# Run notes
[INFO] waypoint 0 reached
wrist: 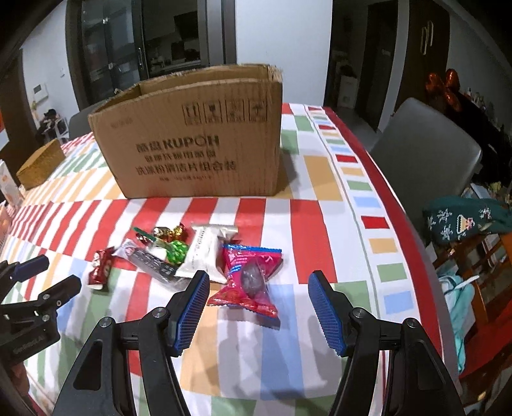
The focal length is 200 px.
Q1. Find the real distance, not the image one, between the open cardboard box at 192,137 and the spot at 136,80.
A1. roughly 71.6 inches

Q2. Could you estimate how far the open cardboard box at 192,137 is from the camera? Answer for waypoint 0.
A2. roughly 7.3 inches

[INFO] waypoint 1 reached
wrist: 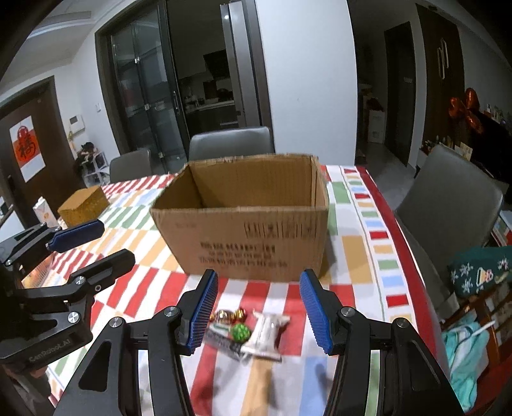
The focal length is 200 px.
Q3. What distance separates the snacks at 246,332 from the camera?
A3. roughly 9.0 inches

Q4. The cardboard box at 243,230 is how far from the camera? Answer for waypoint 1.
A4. roughly 9.1 inches

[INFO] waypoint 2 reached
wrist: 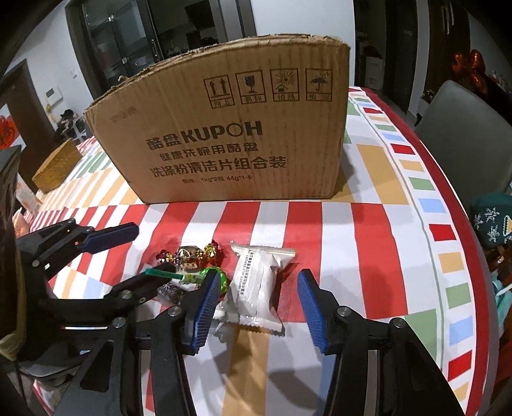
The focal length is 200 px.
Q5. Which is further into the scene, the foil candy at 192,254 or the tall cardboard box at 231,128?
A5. the foil candy

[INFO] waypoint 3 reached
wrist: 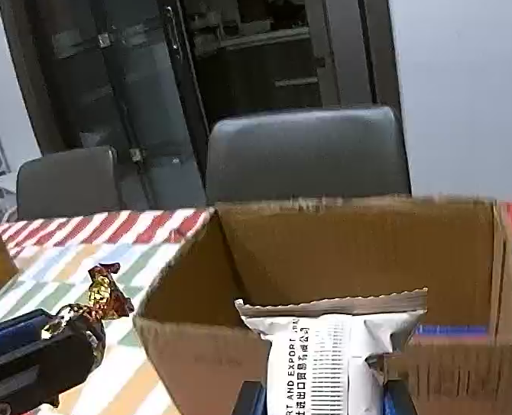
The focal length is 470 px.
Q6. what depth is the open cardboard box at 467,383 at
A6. roughly 8.3 inches

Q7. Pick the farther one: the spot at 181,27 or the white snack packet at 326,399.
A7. the spot at 181,27

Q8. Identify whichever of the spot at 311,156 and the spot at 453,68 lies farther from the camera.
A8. the spot at 453,68

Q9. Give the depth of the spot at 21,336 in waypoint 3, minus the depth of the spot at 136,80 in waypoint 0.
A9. -39.9 inches

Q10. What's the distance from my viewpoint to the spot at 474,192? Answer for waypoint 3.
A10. roughly 53.5 inches

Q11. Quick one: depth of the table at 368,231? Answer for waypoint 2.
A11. roughly 6.5 inches

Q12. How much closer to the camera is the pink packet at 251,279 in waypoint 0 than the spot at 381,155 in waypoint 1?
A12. 89.5 inches

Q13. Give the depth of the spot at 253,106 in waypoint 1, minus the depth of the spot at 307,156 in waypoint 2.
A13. 45.6 inches

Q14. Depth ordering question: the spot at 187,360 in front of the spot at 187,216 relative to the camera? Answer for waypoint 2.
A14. yep

